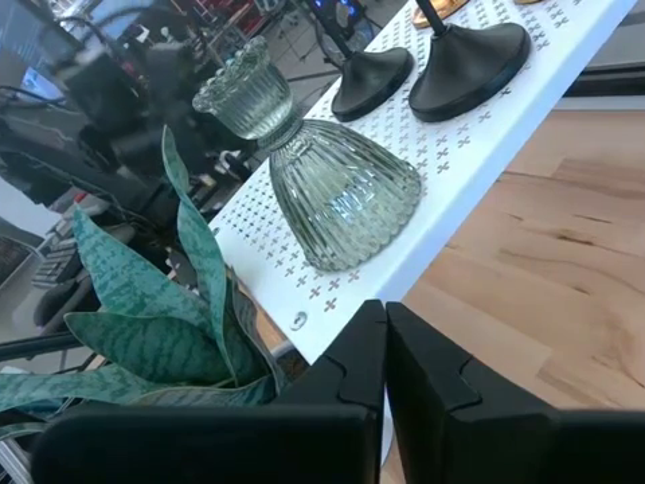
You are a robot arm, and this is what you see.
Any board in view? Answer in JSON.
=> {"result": true}
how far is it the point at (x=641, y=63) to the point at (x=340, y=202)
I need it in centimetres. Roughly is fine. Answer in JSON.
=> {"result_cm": 33}
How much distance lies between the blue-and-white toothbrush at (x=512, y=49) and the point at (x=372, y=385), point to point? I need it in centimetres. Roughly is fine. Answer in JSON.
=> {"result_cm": null}
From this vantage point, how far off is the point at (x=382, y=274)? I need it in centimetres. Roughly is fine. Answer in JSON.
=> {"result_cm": 18}
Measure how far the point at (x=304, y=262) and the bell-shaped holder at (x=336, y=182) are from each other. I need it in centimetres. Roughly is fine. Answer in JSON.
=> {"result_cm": 5}
